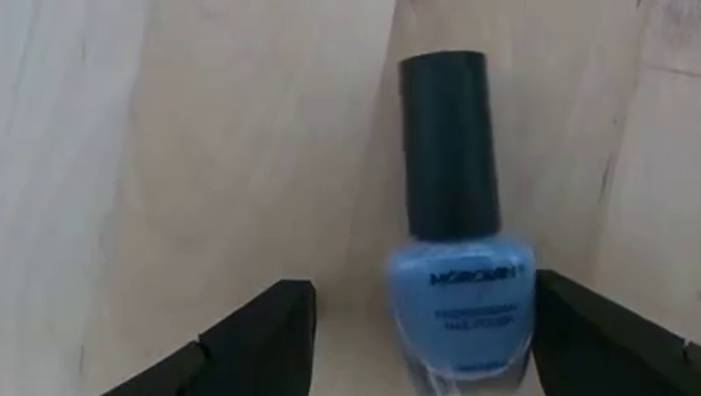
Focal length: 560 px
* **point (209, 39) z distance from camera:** 0.10 m.
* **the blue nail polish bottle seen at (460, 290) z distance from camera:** 0.09 m.
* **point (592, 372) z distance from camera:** 0.08 m.
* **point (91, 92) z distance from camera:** 0.10 m.
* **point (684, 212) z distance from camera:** 0.10 m.
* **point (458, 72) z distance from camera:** 0.09 m.
